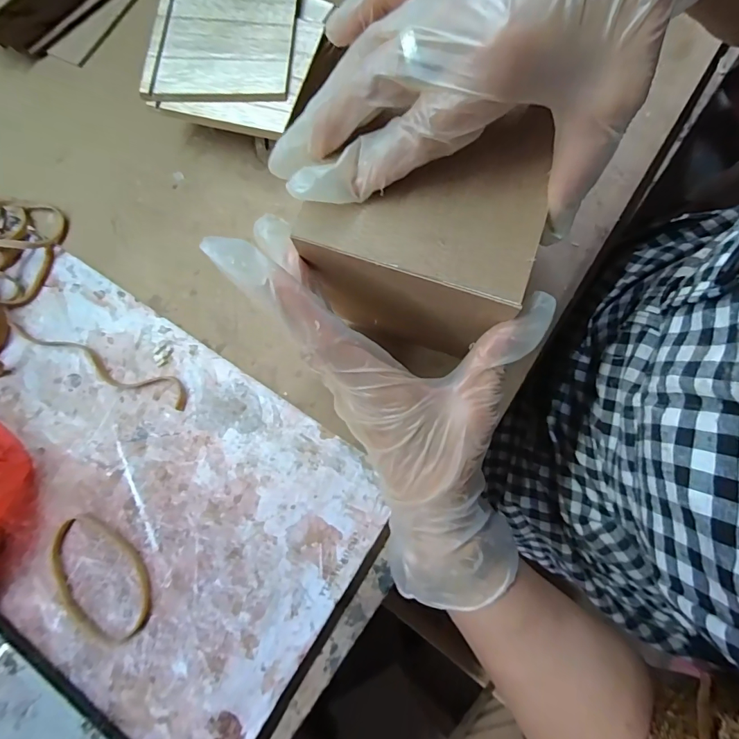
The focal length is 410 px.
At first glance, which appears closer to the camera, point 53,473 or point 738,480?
point 738,480

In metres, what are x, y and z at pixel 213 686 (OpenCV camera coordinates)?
(-0.091, 0.187, 0.257)

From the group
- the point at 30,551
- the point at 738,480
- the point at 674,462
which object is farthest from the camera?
the point at 30,551

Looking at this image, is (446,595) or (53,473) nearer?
(446,595)

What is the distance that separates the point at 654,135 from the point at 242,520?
41.1cm

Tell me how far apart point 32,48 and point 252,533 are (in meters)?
0.44

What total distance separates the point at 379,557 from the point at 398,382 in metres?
0.15

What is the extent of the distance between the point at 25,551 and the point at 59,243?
21.7cm

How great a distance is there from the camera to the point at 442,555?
0.692ft

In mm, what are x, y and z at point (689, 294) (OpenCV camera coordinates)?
(157, -37, 191)

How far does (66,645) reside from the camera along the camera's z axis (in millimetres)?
271

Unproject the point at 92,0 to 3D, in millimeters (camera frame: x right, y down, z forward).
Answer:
(-242, -324, 356)

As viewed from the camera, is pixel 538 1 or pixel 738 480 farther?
pixel 738 480

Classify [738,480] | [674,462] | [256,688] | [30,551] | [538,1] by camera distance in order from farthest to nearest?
[30,551] > [256,688] > [674,462] > [738,480] > [538,1]

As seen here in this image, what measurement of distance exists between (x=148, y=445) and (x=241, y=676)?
0.15 metres

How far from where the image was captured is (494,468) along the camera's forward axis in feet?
1.19

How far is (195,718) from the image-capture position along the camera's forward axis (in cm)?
25.5

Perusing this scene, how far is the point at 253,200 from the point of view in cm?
31.9

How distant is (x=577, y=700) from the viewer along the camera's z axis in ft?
0.69

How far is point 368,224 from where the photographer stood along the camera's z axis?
0.18m

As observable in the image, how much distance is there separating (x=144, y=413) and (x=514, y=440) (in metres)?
0.29

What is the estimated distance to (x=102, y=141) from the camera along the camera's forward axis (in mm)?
340

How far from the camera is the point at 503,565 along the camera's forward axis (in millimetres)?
215
